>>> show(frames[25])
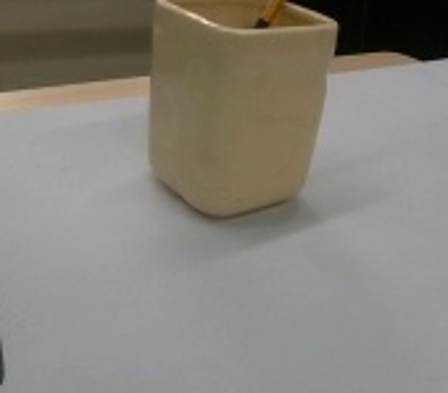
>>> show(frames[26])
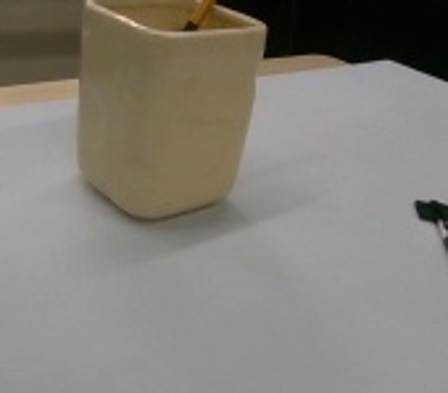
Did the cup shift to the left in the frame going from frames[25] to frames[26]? Yes
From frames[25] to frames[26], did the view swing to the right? Yes
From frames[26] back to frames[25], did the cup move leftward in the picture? No
